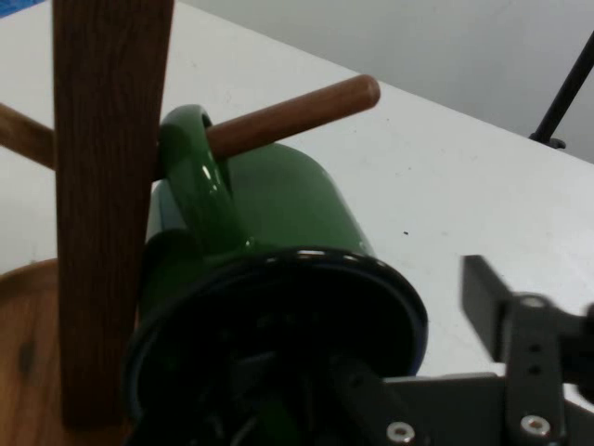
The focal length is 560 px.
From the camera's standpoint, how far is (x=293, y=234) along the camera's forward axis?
0.501ft

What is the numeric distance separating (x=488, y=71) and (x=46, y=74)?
26.48 inches

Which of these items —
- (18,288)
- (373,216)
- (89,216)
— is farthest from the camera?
(373,216)

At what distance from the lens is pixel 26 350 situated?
0.778ft

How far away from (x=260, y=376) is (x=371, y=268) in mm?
44

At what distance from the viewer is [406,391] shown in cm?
11.1

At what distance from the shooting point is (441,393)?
109 mm

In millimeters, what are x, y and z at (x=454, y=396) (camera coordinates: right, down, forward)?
(30, 33, 108)

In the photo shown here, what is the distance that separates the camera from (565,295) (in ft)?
1.23

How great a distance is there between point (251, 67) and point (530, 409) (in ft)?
1.45

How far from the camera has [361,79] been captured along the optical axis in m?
0.15

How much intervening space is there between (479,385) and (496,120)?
34.71 inches

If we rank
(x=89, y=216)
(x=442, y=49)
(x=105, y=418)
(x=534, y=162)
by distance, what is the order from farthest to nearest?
(x=442, y=49) → (x=534, y=162) → (x=105, y=418) → (x=89, y=216)

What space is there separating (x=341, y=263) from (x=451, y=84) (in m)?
0.82

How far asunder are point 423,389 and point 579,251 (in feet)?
1.16

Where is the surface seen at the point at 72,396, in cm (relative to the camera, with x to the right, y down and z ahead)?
(-7.9, 6.1, 20.0)

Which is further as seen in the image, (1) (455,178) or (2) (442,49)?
(2) (442,49)

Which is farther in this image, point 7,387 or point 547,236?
point 547,236

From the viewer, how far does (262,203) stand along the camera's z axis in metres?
0.16

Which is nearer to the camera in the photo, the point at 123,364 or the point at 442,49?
the point at 123,364

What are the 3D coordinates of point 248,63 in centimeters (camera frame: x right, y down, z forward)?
(-4.4, -14.1, 50.0)

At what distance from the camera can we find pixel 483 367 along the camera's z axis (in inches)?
12.33

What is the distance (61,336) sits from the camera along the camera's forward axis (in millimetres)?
177
